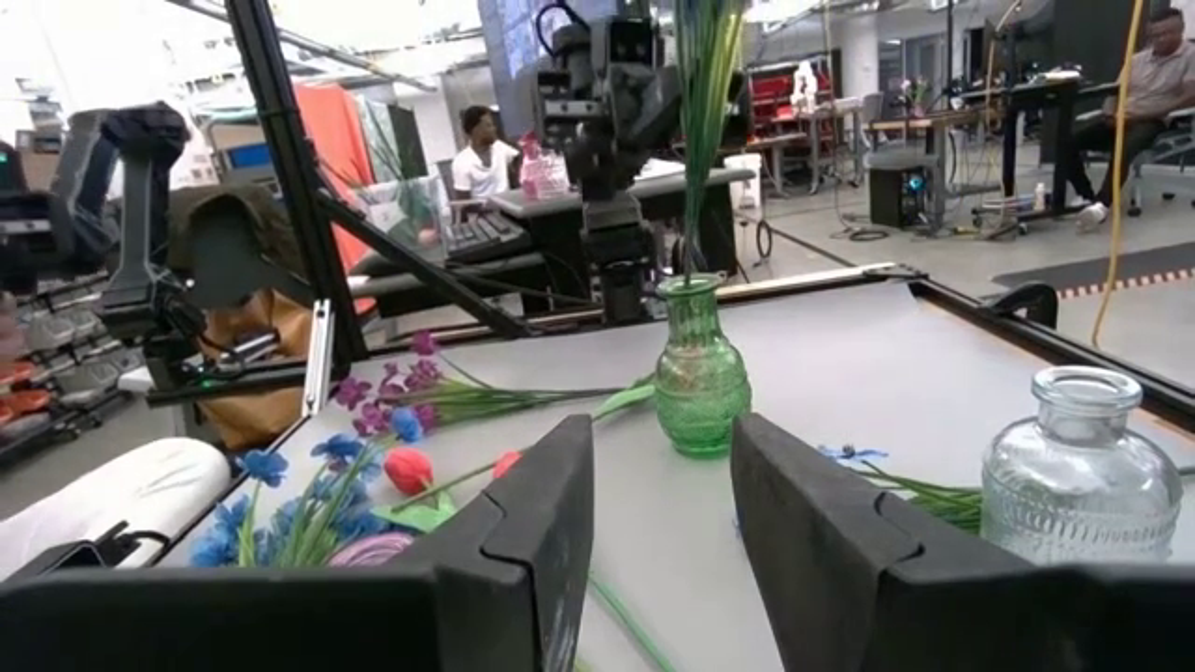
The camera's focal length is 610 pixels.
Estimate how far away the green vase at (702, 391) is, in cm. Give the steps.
Physical size ≈ 14.0 cm
Opposite edges: (702, 275), (702, 456)
Size in the image = 456 - 275 = 181 px
Depth = focal length * physical size / size in the image = 610 * 14.0 / 181 = 47.2 cm
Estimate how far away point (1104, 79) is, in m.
4.024
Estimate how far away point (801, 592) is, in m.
0.083
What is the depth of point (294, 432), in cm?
64.3
